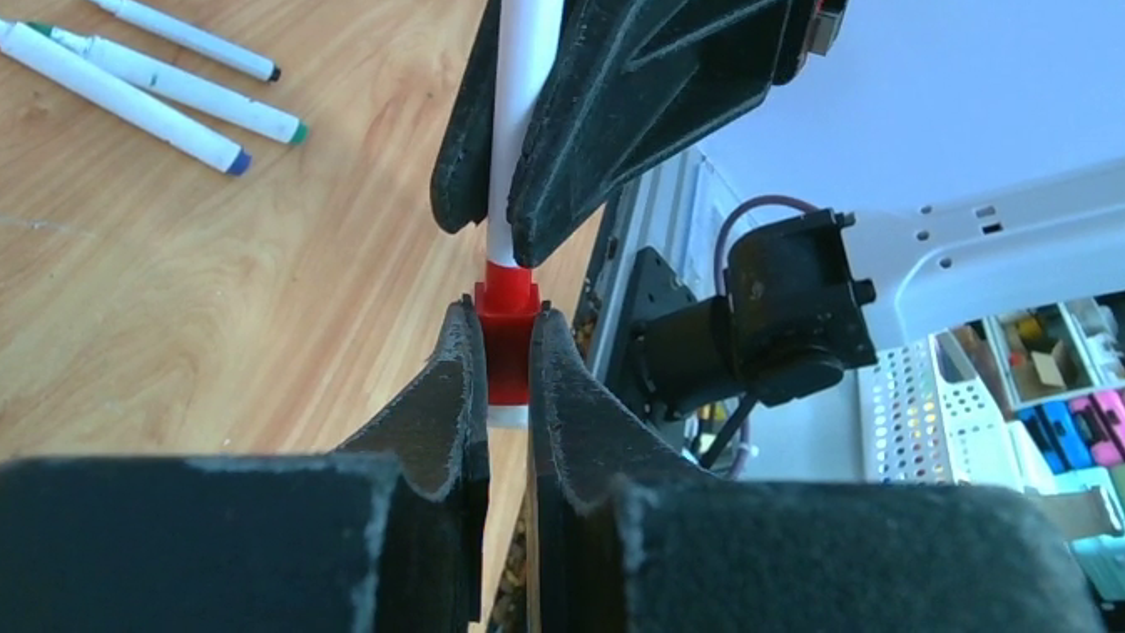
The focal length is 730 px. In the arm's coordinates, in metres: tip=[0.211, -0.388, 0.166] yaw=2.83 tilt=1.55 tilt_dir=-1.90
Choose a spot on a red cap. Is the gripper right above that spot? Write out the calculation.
Red cap: pixel (507, 341)
Where the gripper would land: (188, 497)
Error right in the image ≈ -0.011 m, ignoring height (the point only appears right of the landing spot because of the viewpoint)
Error up in the image ≈ -0.012 m, ignoring height (the point only appears above the landing spot because of the viewpoint)
Image right, in the arm's axes = (cos(yaw), sin(yaw)) = (cos(2.83), sin(2.83)) = (-0.952, 0.307)
Image up, in the arm's axes = (-sin(yaw), cos(yaw)) = (-0.307, -0.952)
Move = error right · image right + error up · image up = -0.011 · (-0.952, 0.307) + (-0.012) · (-0.307, -0.952) = (0.014, 0.008) m
New position = tip + move = (0.211, -0.388) + (0.014, 0.008) = (0.225, -0.380) m
Distance to move = √(0.014² + 0.008²) = 0.016 m
Lined up (within 0.02 m)? 0.016 < 0.02, so yes
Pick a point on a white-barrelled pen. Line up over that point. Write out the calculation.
White-barrelled pen: pixel (527, 50)
Where the gripper would land: (188, 497)
Error right in the image ≈ -0.039 m, ignoring height (the point only appears right of the landing spot because of the viewpoint)
Error up in the image ≈ 0.016 m
Image right, in the arm's axes = (cos(yaw), sin(yaw)) = (cos(2.83), sin(2.83)) = (-0.952, 0.307)
Image up, in the arm's axes = (-sin(yaw), cos(yaw)) = (-0.307, -0.952)
Move = error right · image right + error up · image up = -0.039 · (-0.952, 0.307) + 0.016 · (-0.307, -0.952) = (0.032, -0.027) m
New position = tip + move = (0.211, -0.388) + (0.032, -0.027) = (0.243, -0.415) m
Distance to move = √(0.032² + (-0.027)²) = 0.042 m
Lined up to begin with (within 0.02 m)? 0.042 ≥ 0.02, so no
